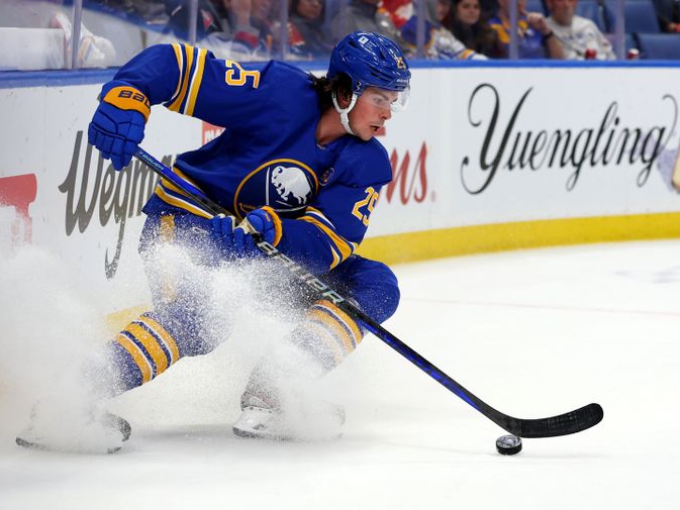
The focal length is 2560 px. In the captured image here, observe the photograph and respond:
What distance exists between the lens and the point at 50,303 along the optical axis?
241 inches

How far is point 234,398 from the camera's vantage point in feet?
20.9

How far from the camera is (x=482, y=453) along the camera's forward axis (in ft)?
18.2

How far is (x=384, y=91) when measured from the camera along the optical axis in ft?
18.4

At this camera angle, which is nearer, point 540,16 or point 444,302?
point 444,302

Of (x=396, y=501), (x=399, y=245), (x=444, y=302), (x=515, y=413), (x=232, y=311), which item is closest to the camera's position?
(x=396, y=501)

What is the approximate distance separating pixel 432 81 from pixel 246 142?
615 cm

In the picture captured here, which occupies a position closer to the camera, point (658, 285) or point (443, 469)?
point (443, 469)

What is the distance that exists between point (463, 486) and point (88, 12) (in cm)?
358

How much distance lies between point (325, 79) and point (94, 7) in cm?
251

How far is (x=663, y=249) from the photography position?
42.3ft

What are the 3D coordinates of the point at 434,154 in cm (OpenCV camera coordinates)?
(45, -48, 1204)

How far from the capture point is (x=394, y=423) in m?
6.22

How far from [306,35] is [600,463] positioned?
608 cm

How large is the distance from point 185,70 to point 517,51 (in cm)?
735

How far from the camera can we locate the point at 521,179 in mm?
12730

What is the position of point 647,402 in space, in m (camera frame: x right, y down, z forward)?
(0.82, 0.40, 6.86)

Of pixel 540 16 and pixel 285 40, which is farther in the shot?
pixel 540 16

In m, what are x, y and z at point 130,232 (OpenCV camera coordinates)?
(-0.67, -0.07, 8.15)

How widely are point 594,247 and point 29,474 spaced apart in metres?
8.33

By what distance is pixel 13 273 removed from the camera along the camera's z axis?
6.22 meters

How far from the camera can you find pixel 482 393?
7119 millimetres

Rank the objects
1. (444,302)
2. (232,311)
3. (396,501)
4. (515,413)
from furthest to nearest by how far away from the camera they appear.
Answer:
(444,302) > (515,413) > (232,311) > (396,501)
